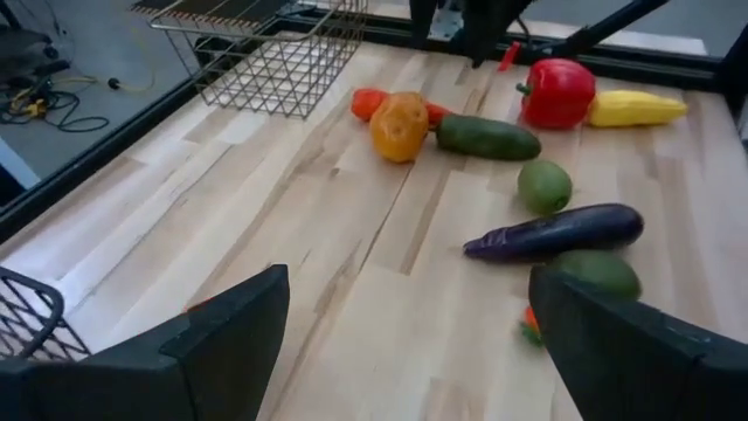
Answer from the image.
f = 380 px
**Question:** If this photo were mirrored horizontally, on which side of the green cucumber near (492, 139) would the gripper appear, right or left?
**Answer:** right

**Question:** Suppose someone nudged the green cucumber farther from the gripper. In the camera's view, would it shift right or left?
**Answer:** right

